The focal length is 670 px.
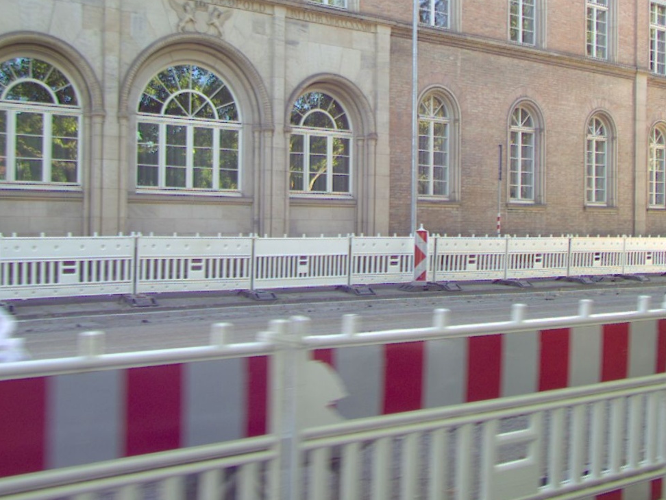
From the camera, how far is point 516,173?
19.6m

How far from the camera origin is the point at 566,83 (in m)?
20.1

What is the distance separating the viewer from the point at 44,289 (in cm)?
1031

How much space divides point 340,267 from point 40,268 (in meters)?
5.67

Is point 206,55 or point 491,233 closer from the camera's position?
point 206,55

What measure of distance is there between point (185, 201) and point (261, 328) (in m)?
5.79

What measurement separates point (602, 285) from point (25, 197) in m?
13.0

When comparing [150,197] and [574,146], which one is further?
[574,146]

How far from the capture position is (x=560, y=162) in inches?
791

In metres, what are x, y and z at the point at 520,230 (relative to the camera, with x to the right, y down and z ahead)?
(4.31, -0.44, 16.05)

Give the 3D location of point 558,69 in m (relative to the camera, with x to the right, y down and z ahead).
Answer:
(6.51, -5.04, 19.90)

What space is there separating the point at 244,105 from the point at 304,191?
8.05 feet

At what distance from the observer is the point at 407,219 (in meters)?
16.4

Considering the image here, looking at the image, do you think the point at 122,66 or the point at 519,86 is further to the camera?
the point at 519,86

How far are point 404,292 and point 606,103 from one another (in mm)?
11595

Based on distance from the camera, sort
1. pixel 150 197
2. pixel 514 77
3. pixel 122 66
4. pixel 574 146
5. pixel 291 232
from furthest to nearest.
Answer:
1. pixel 574 146
2. pixel 514 77
3. pixel 291 232
4. pixel 150 197
5. pixel 122 66

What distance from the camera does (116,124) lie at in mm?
12656

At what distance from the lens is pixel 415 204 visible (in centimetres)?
1712

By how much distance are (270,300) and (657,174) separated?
57.0 ft

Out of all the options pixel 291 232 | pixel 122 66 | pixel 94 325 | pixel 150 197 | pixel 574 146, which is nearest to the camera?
pixel 94 325

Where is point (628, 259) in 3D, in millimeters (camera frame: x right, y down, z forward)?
(7810, 217, 18599)

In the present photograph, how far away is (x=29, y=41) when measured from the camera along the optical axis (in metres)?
12.0

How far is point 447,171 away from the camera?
58.3ft
